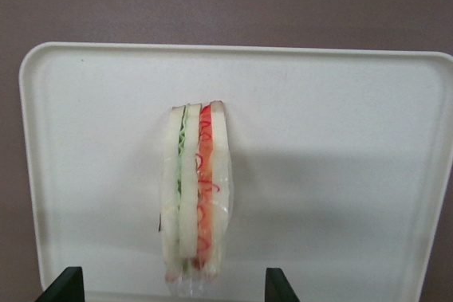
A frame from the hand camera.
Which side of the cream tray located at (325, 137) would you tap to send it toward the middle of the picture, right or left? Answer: Right.
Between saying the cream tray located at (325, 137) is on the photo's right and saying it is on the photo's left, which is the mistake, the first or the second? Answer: The second.
